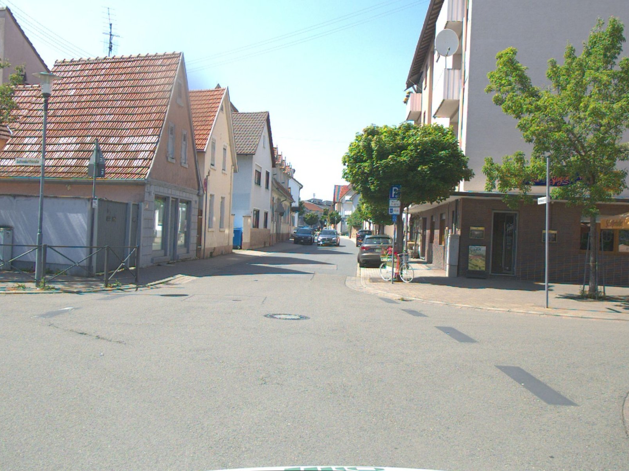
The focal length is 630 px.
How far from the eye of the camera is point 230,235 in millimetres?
33961

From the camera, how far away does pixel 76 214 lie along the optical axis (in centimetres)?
1661

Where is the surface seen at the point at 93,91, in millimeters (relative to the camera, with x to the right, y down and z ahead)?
(-8441, -5255, 24039)

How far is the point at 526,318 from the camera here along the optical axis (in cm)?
1291

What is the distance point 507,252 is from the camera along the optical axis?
2534 cm

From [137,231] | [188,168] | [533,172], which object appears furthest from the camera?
[188,168]

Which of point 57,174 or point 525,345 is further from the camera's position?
point 57,174

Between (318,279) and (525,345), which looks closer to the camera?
(525,345)

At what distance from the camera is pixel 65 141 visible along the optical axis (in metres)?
22.8

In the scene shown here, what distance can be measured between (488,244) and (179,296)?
12926 millimetres

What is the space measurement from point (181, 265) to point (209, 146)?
755 centimetres

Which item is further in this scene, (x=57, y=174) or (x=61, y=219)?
(x=57, y=174)

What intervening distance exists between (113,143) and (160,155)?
1741mm

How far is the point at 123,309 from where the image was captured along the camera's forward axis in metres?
10.9

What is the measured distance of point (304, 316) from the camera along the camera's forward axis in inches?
425

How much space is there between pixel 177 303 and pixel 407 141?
36.3 feet

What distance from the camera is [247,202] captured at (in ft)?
133

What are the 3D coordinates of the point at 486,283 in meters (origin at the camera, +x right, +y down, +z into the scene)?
(5.53, 1.47, 20.53)

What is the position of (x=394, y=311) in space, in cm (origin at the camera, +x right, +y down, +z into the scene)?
(160, 145, 1282)

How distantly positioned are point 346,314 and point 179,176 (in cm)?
1442

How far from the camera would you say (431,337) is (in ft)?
29.8

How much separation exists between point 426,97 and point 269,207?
51.0 feet

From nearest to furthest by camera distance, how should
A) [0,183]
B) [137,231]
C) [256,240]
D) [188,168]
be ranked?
1. [137,231]
2. [0,183]
3. [188,168]
4. [256,240]
